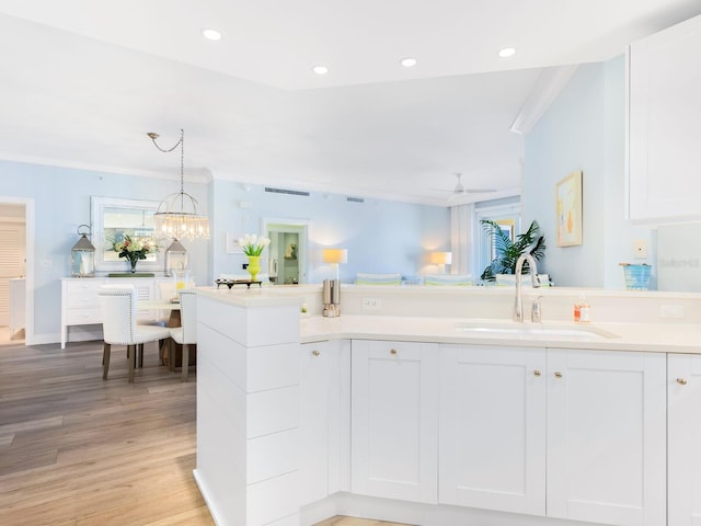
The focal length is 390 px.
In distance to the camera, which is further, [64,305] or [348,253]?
[348,253]

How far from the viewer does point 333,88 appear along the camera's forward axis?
11.5 feet

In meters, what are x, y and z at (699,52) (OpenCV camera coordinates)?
(1.58, -0.96, 1.77)

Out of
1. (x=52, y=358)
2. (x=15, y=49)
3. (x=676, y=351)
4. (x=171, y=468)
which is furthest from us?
(x=52, y=358)

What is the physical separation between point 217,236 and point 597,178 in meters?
5.45

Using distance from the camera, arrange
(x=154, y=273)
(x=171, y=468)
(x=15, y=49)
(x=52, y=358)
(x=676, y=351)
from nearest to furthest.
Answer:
(x=676, y=351), (x=171, y=468), (x=15, y=49), (x=52, y=358), (x=154, y=273)

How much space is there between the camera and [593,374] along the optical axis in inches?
63.3

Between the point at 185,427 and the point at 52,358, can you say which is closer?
the point at 185,427

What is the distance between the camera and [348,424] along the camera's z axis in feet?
6.02

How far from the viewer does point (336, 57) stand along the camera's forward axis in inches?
90.0

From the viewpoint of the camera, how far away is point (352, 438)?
6.03ft

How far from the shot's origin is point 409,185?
7738 mm

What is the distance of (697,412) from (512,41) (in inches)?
75.9

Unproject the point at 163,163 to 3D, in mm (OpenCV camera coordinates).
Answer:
(-2802, -1487, 5852)

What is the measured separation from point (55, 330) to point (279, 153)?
13.8 feet

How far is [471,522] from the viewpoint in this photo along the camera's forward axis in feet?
5.79

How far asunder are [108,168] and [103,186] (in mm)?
300

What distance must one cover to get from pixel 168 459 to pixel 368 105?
342 centimetres

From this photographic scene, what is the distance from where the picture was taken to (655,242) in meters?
2.58

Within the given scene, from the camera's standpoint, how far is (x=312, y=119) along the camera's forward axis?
428 cm

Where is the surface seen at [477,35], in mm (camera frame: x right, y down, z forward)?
(666, -1196, 2053)

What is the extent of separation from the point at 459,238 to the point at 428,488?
25.6 feet

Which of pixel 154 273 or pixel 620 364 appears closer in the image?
pixel 620 364
